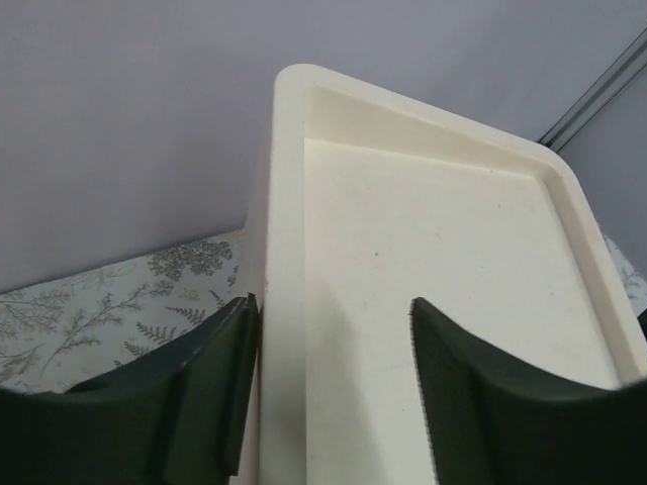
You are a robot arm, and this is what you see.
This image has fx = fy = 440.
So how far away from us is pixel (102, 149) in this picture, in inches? Pixel (102, 149) sits about 12.0 inches away.
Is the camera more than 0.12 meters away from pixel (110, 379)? No.
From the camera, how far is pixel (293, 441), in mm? Maybe 123 millimeters.
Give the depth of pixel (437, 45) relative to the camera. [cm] Somewhere near 37.7 centimeters.
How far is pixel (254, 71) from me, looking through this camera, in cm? 30.9 centimeters, roughly.
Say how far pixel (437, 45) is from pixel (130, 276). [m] That's roughly 0.354 meters.
